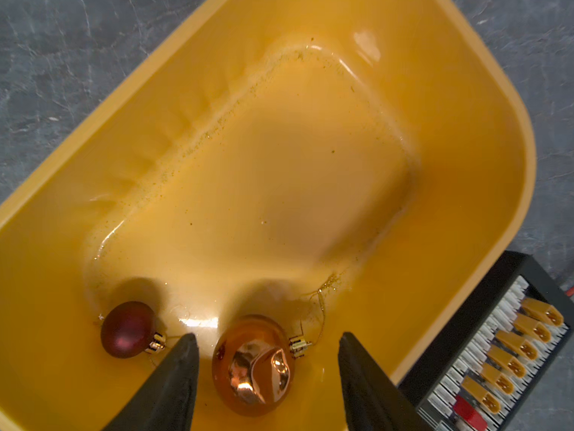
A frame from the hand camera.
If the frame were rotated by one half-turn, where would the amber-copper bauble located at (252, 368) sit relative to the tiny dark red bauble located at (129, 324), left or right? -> left
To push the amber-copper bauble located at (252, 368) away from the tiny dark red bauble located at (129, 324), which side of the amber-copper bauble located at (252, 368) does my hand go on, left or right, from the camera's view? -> left
